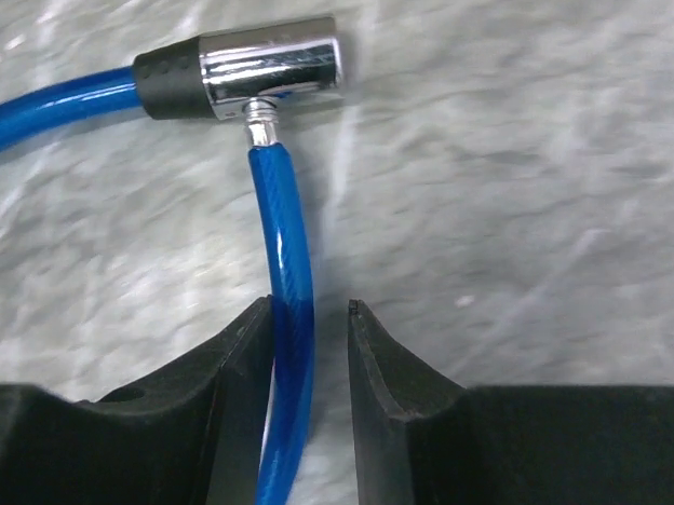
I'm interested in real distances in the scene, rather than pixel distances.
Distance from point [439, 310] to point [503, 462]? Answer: ~12.5 cm
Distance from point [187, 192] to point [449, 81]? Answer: ~9.3 cm
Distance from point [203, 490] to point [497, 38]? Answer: ~15.0 cm
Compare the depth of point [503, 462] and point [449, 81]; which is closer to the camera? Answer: point [503, 462]
